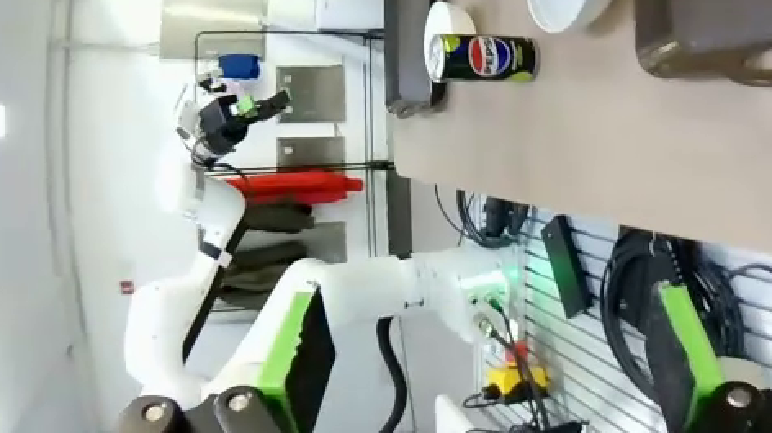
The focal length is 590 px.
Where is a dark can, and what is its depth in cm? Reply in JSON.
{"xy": [475, 59], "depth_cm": 62.2}
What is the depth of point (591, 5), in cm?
48.8
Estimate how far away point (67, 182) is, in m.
3.34
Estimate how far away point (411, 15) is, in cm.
109.2
